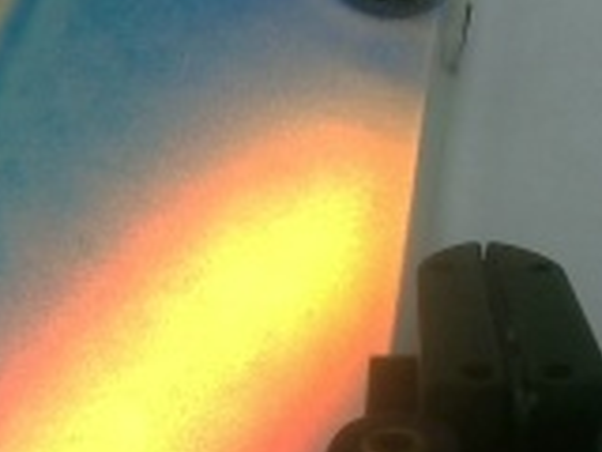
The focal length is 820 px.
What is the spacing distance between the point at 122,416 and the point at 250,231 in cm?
3.0

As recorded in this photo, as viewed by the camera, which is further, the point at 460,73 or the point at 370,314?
the point at 460,73

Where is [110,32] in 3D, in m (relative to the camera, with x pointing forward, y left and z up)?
(0.130, 0.028, 0.029)

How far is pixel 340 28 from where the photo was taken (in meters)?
0.135

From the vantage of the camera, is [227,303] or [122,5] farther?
[122,5]

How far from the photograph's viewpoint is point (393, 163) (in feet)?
0.408

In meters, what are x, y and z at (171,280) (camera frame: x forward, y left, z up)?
(0.113, 0.017, -0.007)

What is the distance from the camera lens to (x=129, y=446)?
0.336 feet

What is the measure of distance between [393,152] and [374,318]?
27mm

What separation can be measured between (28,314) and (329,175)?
45 mm

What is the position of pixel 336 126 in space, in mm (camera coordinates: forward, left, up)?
(127, -6, 15)

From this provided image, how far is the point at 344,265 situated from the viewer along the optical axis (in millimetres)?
116

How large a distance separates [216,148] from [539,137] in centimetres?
5.1

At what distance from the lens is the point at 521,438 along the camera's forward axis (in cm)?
7.2

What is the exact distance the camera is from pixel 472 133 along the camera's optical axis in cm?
12.9

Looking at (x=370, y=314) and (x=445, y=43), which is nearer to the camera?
(x=370, y=314)

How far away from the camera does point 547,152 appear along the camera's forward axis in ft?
0.421

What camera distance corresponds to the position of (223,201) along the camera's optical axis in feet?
0.390

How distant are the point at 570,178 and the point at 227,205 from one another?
5.4cm

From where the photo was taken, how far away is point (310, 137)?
0.411 feet

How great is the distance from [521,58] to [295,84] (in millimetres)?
39
